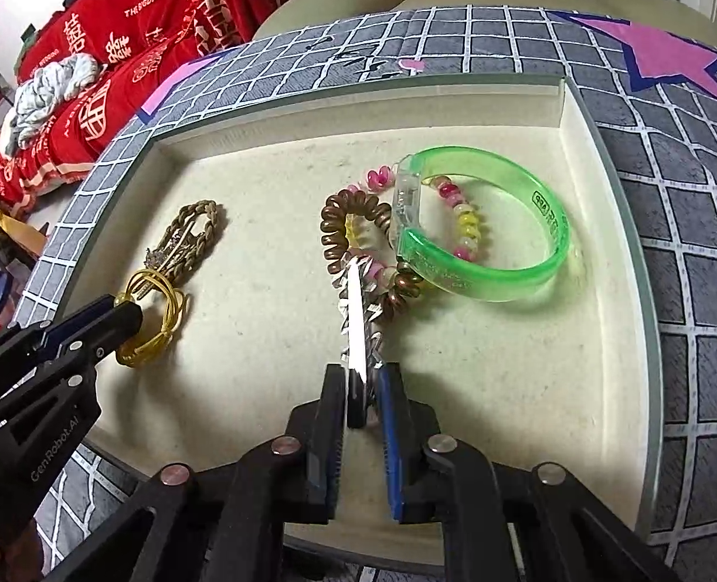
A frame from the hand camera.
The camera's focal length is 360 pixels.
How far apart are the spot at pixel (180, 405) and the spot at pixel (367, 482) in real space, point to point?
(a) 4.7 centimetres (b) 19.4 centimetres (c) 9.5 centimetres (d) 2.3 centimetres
(c)
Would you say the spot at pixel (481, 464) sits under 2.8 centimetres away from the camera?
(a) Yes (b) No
(b)
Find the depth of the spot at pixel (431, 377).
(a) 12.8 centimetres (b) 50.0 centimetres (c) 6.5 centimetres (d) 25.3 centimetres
(a)
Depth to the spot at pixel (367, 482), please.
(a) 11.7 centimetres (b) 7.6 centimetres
(a)
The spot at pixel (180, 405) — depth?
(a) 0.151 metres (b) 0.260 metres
(a)
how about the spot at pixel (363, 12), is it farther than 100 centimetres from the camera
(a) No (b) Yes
(a)
